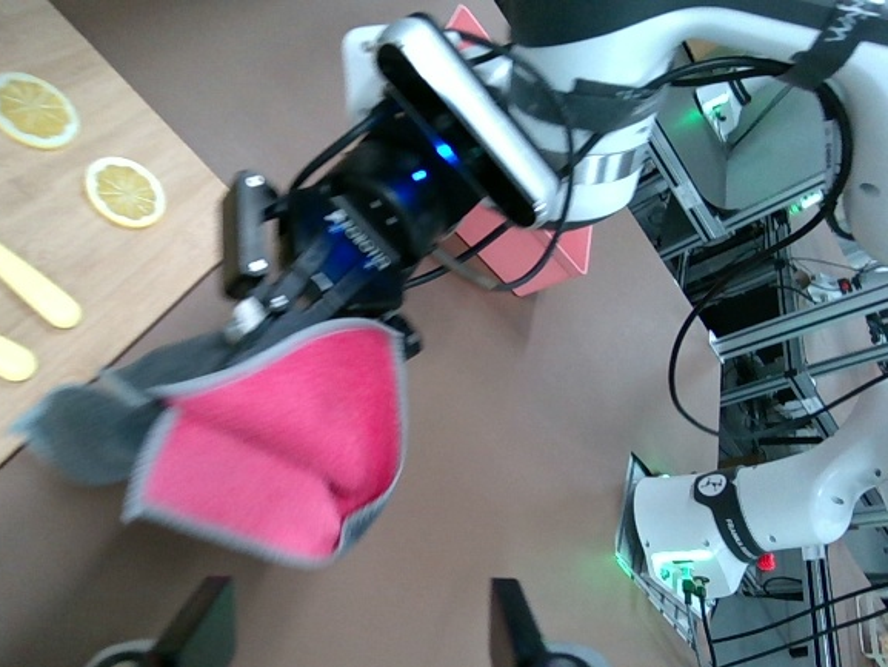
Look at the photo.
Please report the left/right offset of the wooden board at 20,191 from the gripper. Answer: left: 253 millimetres
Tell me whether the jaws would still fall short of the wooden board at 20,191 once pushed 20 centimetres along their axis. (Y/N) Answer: Y
